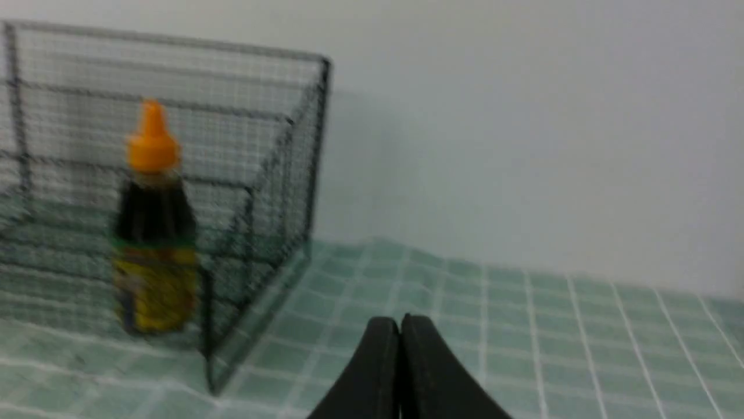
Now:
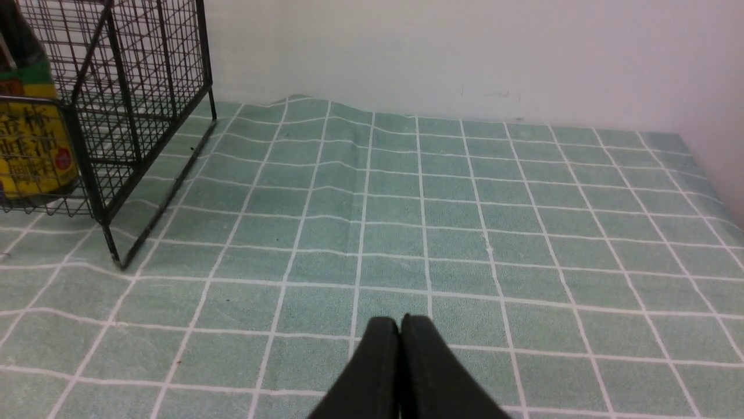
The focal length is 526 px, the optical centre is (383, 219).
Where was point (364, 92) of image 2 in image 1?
[437, 239]
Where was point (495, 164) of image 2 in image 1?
[556, 320]
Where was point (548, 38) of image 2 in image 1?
[610, 206]
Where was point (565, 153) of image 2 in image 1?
[626, 315]
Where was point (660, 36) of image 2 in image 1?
[720, 212]
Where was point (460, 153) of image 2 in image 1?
[523, 305]
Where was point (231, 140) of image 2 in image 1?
[319, 278]
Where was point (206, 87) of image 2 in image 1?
[303, 230]
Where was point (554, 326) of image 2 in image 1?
out of view
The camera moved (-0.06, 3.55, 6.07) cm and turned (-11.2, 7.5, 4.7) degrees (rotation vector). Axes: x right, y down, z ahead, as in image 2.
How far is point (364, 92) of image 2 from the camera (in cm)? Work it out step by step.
Match in image 1: (437, 239)
Lens distortion: small
Corrected for the turn = (437, 239) rotated by (11.2, -7.5, -4.7) degrees = (365, 134)
Shift in y = 134 − 92 = 42 px
Pixels from centre = 134 − 219 = -85 px
Depth = (focal length × move down − pixels from centre × move ahead) ÷ shift = (526 × 3.55 − (-85) × 6.07) ÷ 42 = (1867.3 − (-515.95)) ÷ 42 = 2383.25 ÷ 42 = 56.7 cm
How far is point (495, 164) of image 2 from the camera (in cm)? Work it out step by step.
Match in image 1: (556, 320)
Lens distortion: small
Corrected for the turn = (556, 320) rotated by (11.2, -7.5, -4.7) degrees = (483, 203)
Shift in y = 203 − 164 = 39 px
Pixels from centre = 203 − 219 = -16 px
Depth = (focal length × move down − pixels from centre × move ahead) ÷ shift = (526 × 3.55 − (-16) × 6.07) ÷ 39 = (1867.3 − (-97.12)) ÷ 39 = 1964.42 ÷ 39 = 50.4 cm
